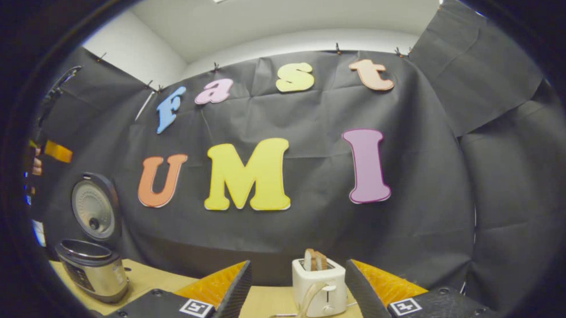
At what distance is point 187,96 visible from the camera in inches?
43.09

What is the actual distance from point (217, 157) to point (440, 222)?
0.930 m

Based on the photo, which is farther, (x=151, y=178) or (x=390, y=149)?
(x=151, y=178)

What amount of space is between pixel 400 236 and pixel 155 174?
1.161 meters

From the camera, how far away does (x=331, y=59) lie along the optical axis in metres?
0.947

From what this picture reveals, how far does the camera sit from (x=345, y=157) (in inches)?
25.79

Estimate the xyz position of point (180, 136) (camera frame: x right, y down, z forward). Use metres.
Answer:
(-0.552, -0.164, 0.922)

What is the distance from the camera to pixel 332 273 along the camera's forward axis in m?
0.344

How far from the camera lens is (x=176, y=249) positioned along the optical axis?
62.3 centimetres

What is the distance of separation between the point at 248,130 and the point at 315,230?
1.796 feet

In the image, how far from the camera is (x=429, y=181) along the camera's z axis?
1.752 ft

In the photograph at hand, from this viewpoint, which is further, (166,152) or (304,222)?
(166,152)

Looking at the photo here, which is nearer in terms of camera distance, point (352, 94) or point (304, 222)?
point (304, 222)

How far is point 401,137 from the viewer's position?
0.633 metres

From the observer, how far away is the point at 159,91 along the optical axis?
1.256m

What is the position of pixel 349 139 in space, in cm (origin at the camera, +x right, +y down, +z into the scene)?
(24.8, -9.2, 68.3)

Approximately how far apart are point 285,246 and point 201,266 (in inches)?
14.32
